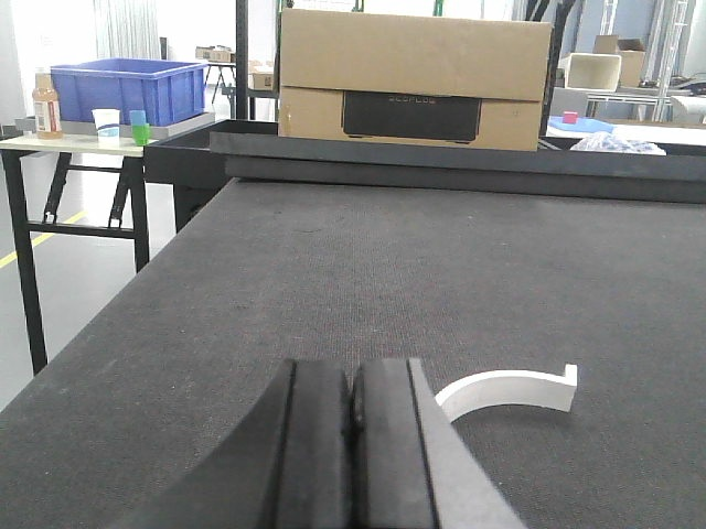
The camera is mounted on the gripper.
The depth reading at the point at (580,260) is 66.8 cm.
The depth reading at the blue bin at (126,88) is 144.0 cm.
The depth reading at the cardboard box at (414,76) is 92.7 cm.
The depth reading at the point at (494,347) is 46.0 cm.
